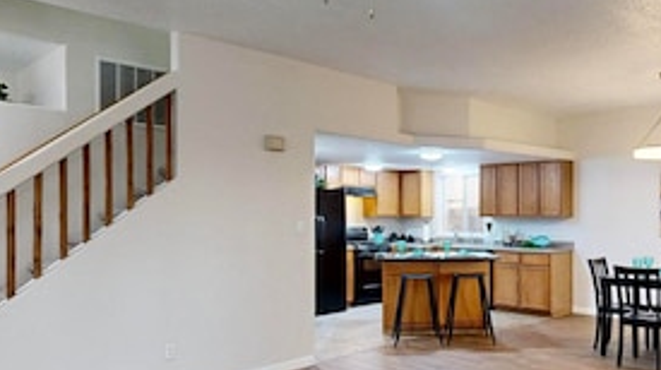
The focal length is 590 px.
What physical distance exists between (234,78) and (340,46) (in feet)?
2.91

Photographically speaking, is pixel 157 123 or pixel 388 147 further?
pixel 388 147

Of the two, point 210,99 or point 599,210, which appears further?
point 599,210

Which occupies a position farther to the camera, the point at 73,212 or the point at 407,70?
the point at 407,70

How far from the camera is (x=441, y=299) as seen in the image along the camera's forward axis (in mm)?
6573

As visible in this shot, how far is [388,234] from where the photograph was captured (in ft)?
33.7

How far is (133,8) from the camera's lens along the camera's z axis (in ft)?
14.0

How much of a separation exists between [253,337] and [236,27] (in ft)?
8.07

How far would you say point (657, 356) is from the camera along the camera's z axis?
4.65m

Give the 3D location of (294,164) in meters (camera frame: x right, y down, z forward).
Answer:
(-0.27, -0.17, 5.35)

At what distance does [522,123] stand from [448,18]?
12.6 ft

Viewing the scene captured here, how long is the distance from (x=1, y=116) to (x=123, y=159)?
0.81 m

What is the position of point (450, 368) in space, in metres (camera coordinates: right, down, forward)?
(1.09, 1.62, 5.06)

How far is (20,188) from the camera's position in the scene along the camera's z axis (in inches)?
165

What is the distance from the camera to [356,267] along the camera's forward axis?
29.6 feet

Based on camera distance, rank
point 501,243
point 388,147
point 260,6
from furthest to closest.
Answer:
point 501,243
point 388,147
point 260,6

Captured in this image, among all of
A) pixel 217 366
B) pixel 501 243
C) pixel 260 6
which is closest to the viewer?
pixel 260 6

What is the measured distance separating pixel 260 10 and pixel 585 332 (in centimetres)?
491

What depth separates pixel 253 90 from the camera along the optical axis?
5.11m

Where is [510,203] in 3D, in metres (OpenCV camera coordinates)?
(2.66, 0.27, 8.31)

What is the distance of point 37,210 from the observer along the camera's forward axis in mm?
4161

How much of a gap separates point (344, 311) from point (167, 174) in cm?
425

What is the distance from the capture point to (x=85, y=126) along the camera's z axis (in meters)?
4.32
